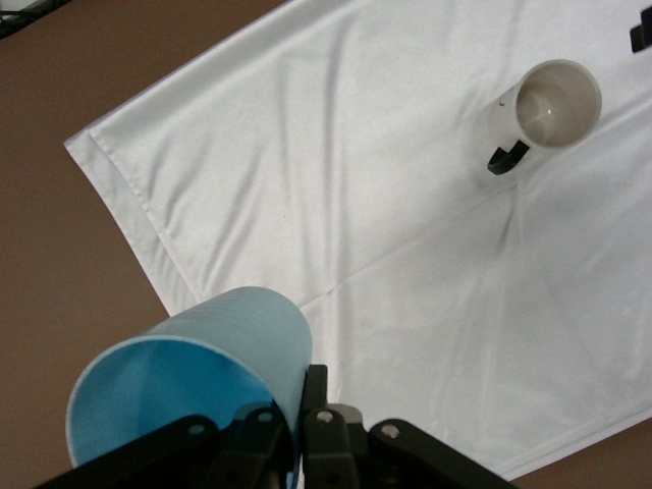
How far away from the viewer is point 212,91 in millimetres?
506

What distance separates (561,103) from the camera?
46.9 centimetres

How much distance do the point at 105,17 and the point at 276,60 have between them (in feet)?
0.75

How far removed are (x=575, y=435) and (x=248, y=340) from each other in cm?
58.3

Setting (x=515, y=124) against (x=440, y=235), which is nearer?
(x=515, y=124)

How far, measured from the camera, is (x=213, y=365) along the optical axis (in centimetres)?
20.3

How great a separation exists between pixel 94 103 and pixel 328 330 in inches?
16.93

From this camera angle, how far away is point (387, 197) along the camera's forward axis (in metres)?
0.51

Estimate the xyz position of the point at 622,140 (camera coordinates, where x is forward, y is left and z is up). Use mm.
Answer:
(499, -374, 139)

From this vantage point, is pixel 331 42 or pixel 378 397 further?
pixel 378 397

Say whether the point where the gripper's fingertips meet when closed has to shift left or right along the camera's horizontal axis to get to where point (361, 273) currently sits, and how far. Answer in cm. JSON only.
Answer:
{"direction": "right", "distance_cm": 5.2}

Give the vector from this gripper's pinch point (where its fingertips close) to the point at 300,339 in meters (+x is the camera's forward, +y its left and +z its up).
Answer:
(0.011, 0.003, 0.022)

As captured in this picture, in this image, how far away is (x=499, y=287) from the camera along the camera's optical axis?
20.42 inches

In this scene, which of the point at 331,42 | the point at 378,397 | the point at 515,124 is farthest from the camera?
the point at 378,397

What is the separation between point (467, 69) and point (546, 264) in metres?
0.27

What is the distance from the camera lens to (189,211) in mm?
521

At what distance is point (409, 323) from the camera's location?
526mm

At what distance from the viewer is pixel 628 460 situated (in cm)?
53.4

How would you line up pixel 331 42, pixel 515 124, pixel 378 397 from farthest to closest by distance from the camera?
1. pixel 378 397
2. pixel 331 42
3. pixel 515 124

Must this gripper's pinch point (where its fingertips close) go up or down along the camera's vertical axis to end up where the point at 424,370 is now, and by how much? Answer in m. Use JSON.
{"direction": "down", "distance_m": 0.101}

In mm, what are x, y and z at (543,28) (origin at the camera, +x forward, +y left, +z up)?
(491, -269, 277)

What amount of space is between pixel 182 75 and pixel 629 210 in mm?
599

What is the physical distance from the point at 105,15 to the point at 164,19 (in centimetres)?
7.7

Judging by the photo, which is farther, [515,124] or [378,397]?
[378,397]

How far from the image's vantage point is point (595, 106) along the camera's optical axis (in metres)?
0.41

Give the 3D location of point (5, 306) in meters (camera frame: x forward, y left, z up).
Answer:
(0.538, 0.445, -0.079)

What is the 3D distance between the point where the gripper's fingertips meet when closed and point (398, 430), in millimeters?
63
